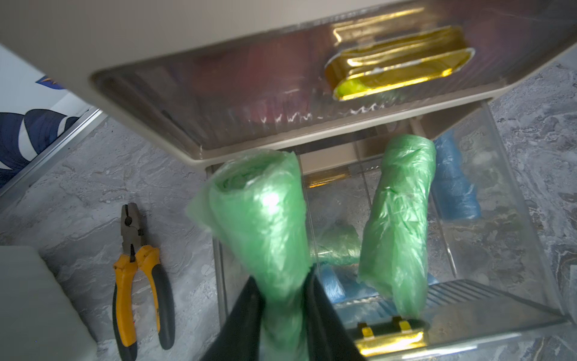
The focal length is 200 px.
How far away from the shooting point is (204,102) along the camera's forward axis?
0.249ft

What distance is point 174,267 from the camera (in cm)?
25.0

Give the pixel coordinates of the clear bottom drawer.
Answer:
(500,249)

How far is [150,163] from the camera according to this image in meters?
0.29

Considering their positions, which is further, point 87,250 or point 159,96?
point 87,250

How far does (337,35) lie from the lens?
62 millimetres

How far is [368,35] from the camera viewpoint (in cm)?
6.4

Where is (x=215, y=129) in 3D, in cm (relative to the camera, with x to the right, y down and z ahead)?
(-3.2, -1.8, 9.4)

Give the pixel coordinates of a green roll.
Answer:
(265, 219)

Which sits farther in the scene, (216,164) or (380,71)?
(216,164)

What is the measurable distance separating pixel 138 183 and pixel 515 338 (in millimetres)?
372

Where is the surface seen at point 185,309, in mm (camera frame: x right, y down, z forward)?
(-117, 153, 238)

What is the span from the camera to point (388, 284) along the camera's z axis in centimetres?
12.8

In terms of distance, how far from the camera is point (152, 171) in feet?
0.94

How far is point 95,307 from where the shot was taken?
9.51 inches

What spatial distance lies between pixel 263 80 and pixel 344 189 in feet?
0.72

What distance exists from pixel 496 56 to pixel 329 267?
0.20 m

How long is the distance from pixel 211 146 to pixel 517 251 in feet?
1.17

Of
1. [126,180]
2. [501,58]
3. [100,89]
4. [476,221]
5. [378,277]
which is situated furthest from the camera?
[126,180]
